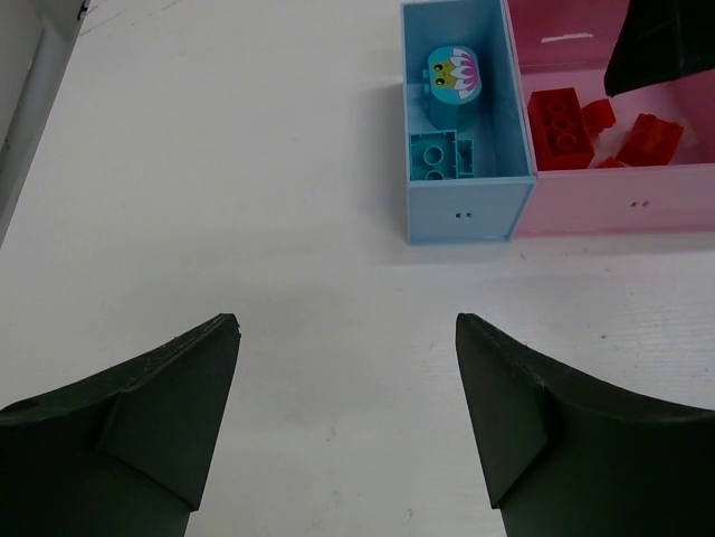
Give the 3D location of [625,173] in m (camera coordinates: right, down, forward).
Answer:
(0.149, -0.057, 0.243)

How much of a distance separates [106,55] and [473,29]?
366 mm

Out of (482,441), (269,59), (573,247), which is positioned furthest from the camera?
(269,59)

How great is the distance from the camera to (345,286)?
313 millimetres

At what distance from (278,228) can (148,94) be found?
21.0 centimetres

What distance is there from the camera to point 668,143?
0.308 meters

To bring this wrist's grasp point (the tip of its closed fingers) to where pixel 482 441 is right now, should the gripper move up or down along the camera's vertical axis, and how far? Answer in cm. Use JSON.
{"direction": "down", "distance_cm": 2.9}

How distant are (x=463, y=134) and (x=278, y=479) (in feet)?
0.938

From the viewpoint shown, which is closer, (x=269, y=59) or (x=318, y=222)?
(x=318, y=222)

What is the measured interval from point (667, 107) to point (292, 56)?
32.6 cm

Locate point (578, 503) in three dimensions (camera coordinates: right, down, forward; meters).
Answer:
(0.034, 0.036, 0.068)

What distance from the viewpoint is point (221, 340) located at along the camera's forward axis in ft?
0.440

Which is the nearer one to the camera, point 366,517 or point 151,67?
point 366,517

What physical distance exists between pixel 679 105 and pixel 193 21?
459mm

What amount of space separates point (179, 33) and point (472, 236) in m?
0.372

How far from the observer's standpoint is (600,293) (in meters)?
0.292

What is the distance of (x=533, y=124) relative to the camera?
32.9 centimetres

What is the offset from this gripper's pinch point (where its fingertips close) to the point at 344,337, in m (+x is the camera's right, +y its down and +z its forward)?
(-0.005, 0.026, 0.149)

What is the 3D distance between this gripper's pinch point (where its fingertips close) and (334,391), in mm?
148

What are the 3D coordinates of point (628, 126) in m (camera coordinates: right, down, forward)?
(0.210, -0.116, 0.339)

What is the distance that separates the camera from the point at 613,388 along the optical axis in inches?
3.25

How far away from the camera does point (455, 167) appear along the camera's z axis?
11.65 inches

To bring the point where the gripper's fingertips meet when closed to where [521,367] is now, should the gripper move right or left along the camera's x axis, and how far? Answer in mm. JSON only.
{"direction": "right", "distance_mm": 40}

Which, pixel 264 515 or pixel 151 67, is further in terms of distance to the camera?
pixel 151 67

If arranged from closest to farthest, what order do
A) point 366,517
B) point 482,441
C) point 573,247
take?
point 482,441
point 366,517
point 573,247

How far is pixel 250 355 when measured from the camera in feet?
0.983

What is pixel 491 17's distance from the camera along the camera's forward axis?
0.326 metres
